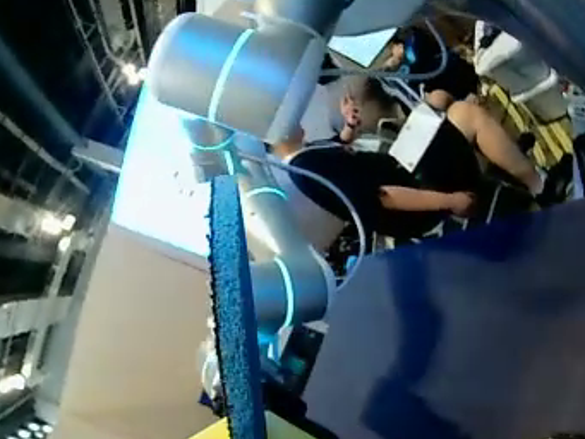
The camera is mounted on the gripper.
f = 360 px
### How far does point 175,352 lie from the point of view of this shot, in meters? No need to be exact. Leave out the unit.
2.2

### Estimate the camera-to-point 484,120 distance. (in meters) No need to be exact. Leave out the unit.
1.2

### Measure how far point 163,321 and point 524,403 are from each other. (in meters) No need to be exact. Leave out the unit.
2.3

